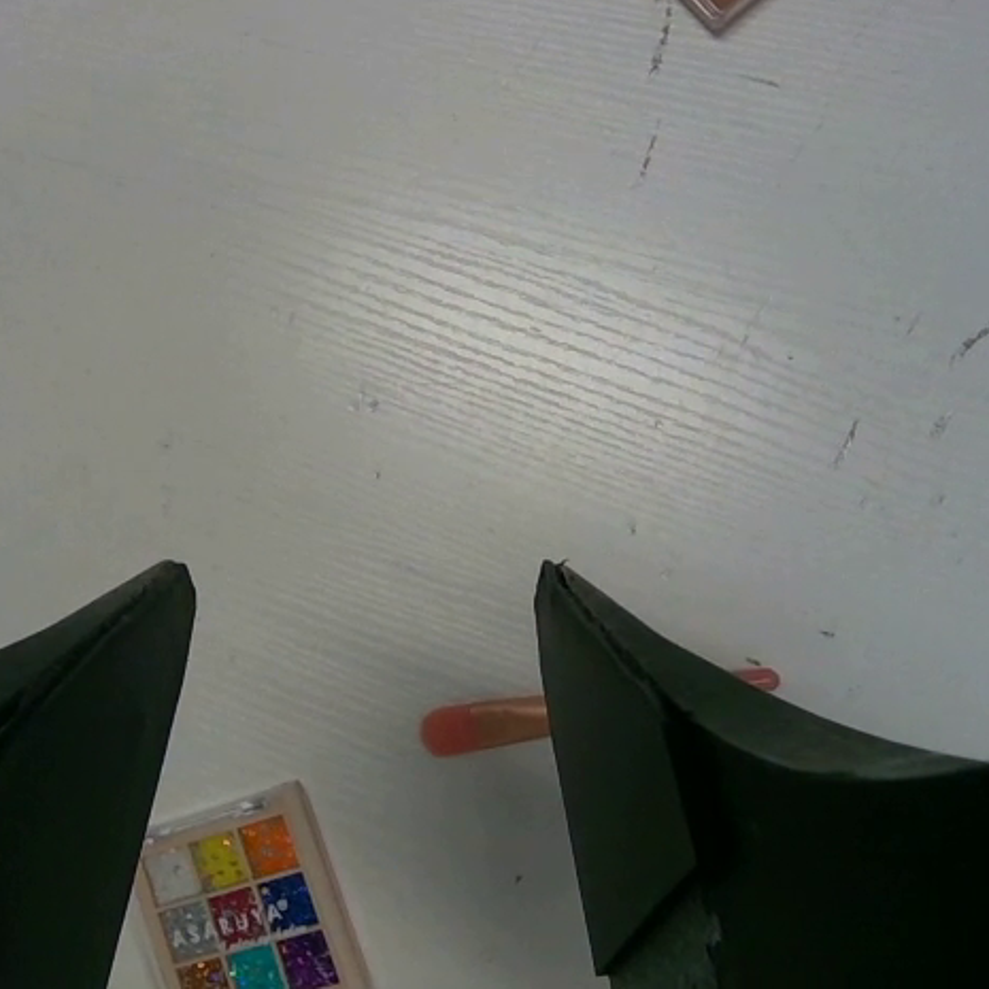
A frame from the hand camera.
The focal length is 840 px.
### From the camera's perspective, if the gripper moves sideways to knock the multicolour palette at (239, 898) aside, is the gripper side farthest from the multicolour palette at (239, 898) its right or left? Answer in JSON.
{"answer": "right"}

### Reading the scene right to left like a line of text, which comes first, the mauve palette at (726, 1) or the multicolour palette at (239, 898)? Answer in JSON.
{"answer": "the mauve palette"}

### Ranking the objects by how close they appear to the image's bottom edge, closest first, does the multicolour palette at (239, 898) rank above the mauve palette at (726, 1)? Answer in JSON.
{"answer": "yes"}

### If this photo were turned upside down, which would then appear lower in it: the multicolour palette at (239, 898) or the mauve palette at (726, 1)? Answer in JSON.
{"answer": "the mauve palette"}

